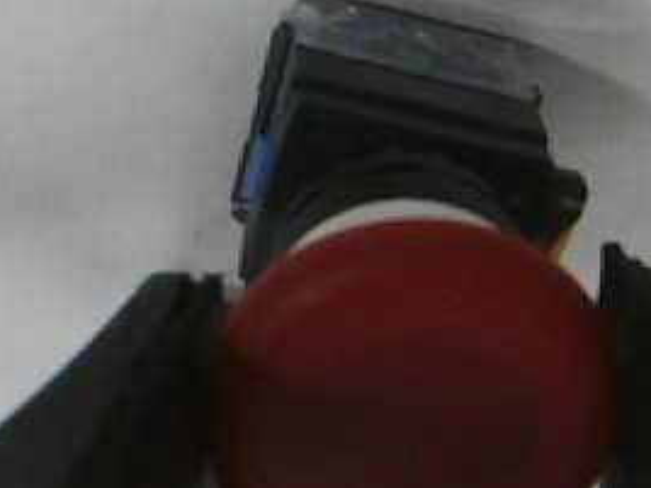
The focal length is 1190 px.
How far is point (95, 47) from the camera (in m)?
0.178
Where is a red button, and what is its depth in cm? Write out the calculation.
Pixel: (411, 375)
Edge pixels: (212, 403), (613, 403)
Apparent span = 613 − 212 = 401 px
Real span ≈ 3.8 cm
Distance from the camera = focal length × real span / apparent span = 1190 × 3.8 / 401 = 11.3 cm
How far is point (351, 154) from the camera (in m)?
0.143
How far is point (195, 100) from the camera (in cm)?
18.1
